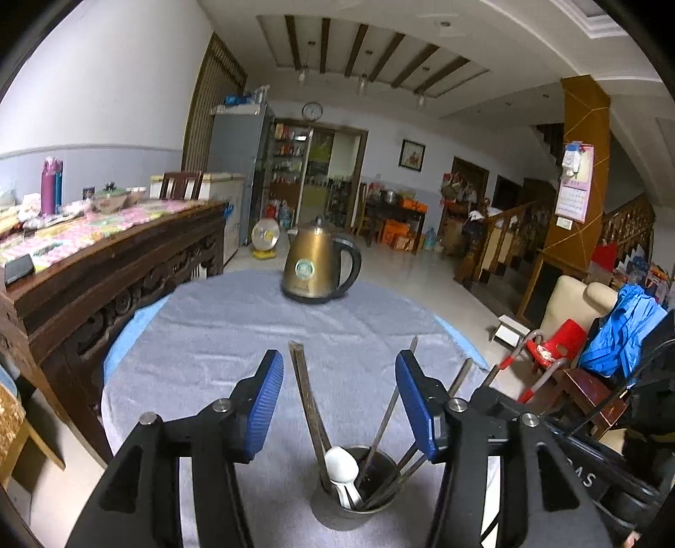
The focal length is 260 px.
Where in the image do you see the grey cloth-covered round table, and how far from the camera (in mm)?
(236, 337), 519 mm

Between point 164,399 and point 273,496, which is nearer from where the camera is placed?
point 273,496

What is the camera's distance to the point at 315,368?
18.97 inches

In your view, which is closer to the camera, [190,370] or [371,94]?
[190,370]

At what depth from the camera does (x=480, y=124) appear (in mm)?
3903

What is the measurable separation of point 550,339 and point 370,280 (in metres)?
1.88

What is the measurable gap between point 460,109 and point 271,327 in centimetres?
480.3

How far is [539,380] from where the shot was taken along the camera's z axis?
3.724ft

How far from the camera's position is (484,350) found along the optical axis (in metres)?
1.77

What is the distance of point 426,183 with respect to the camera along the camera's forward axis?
183.37 inches

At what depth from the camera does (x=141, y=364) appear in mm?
362

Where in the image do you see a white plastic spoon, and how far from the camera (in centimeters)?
(342, 466), 19.6 centimeters

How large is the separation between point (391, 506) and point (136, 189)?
3.918ft

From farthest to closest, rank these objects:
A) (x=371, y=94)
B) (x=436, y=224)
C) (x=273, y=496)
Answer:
1. (x=436, y=224)
2. (x=371, y=94)
3. (x=273, y=496)

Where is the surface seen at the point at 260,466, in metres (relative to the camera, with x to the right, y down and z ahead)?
(-0.101, 0.233, 0.273)

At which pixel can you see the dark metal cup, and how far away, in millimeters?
(357,485), 215 millimeters

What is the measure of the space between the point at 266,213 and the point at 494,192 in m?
4.86

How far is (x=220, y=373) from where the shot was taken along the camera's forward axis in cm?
41.3

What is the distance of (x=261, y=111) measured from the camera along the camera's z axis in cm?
243.6

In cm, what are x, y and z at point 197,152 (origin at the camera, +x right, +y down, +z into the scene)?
(-158.1, -154.5, 230.8)
